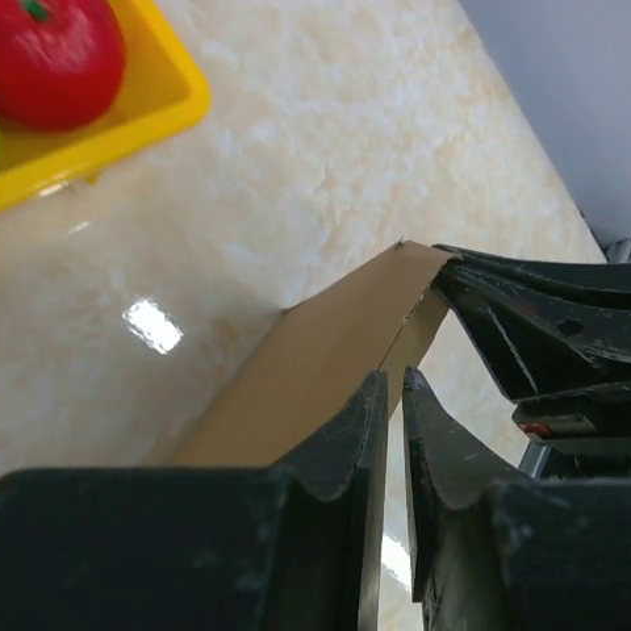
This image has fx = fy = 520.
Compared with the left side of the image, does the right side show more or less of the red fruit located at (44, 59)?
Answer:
less
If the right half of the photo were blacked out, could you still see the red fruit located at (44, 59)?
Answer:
yes
